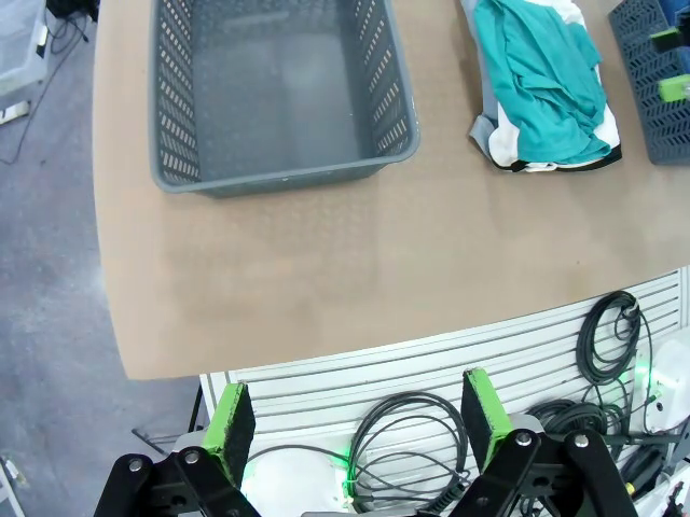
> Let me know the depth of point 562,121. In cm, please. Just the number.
37.5
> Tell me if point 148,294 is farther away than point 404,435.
no
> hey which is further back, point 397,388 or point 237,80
point 397,388
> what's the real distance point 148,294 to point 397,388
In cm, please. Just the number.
39.3
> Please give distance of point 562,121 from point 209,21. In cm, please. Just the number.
43.9
